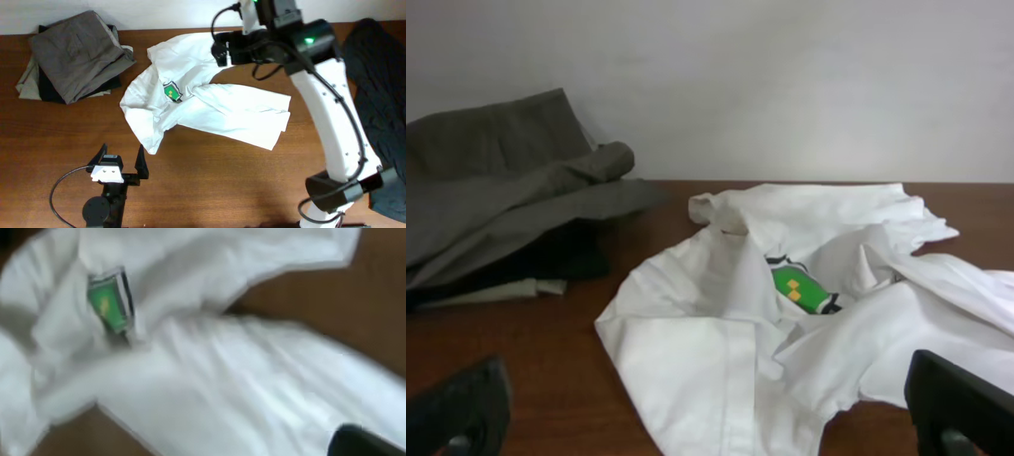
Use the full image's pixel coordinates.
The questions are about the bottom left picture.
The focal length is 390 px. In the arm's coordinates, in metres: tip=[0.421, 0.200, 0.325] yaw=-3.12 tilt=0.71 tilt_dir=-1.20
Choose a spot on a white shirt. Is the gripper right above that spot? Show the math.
White shirt: at (211, 325)
Where the gripper would land: (238, 404)
Error right in the image ≈ -0.020 m
Error up in the image ≈ 0.077 m
Image right, in the arm's axes = (cos(yaw), sin(yaw)) = (cos(-3.12), sin(-3.12)) = (-1.000, -0.022)
Image up, in the arm's axes = (-sin(yaw), cos(yaw)) = (0.022, -1.000)
Move = error right × image right + error up × image up = -0.020 × (-1.000, -0.022) + 0.077 × (0.022, -1.000) = (0.022, -0.077) m
New position = tip + move = (0.421, 0.200) + (0.022, -0.077) = (0.443, 0.123) m
Length of the move = √(0.022² + (-0.077)²) = 0.080 m
Lined up (within 0.02 m)? 0.080 ≥ 0.02, so no
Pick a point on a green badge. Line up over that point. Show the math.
Green badge: at (112, 295)
Where the gripper would land: (238, 404)
Error right in the image ≈ -0.137 m
Error up in the image ≈ 0.120 m
Image right, in the arm's axes = (cos(yaw), sin(yaw)) = (cos(-3.12), sin(-3.12)) = (-1.000, -0.022)
Image up, in the arm's axes = (-sin(yaw), cos(yaw)) = (0.022, -1.000)
Move = error right × image right + error up × image up = -0.137 × (-1.000, -0.022) + 0.120 × (0.022, -1.000) = (0.140, -0.117) m
New position = tip + move = (0.421, 0.200) + (0.140, -0.117) = (0.561, 0.083) m
Length of the move = √(0.140² + (-0.117)²) = 0.182 m
Lined up to begin with (within 0.02 m)? 0.182 ≥ 0.02, so no
